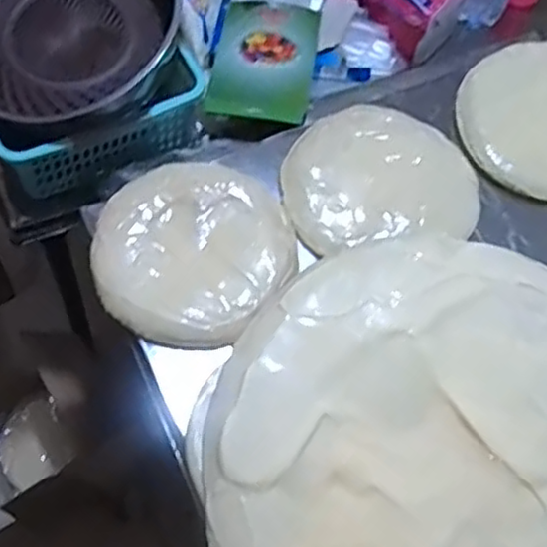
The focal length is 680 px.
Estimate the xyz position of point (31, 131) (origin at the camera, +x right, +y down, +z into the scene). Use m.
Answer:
(-0.246, -0.142, 0.686)

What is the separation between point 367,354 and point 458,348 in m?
0.037

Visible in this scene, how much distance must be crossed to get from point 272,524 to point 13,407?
990mm

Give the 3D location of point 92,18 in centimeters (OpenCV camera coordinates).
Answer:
(-19.9, -27.5, 76.0)

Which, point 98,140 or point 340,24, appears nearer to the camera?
point 98,140

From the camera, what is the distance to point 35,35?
75.3 centimetres

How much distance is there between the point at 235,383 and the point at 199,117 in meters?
0.615

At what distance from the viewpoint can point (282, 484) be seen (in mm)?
233

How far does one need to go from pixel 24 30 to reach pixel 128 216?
0.255 m

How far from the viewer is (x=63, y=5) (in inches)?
29.91

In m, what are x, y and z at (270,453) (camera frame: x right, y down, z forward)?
(-0.001, 0.064, 0.234)

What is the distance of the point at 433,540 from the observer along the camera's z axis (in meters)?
0.242

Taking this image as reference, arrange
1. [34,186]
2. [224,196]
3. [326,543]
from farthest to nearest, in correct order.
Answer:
[34,186] > [224,196] > [326,543]

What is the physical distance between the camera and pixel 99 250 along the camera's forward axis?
66.1 cm

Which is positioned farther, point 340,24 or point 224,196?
point 340,24

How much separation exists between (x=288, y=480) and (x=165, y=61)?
617 mm

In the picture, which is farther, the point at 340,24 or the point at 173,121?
the point at 340,24

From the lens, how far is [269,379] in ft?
0.800

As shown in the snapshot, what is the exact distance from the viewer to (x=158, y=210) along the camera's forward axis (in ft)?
2.242

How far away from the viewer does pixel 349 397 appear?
24.8 cm

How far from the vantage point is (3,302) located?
102.1 cm

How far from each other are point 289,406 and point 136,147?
23.85 inches

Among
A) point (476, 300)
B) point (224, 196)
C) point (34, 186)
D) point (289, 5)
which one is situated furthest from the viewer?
point (289, 5)
